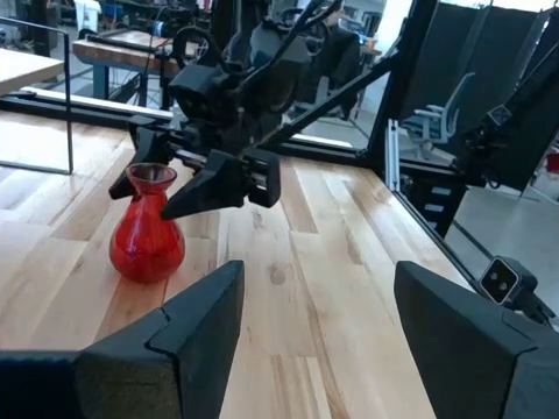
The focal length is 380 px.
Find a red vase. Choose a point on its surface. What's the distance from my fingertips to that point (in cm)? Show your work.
Where the fingertips would meet: at (326, 278), depth ≈ 11.0 cm
Red vase: at (147, 243), depth ≈ 33.6 cm
Forward = object depth - fingertip depth = 33.6 - 11.0 = 22.6 cm
Right of the fingertips ≈ -13.9 cm
Down from the fingertips ≈ 0.9 cm
Distance = √(forward² + right² + down²) = √(22.6² + (-13.9)² + 0.9²) = 26.5 cm
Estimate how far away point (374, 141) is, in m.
0.80
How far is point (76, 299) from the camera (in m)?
0.32
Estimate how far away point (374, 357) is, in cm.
33.1
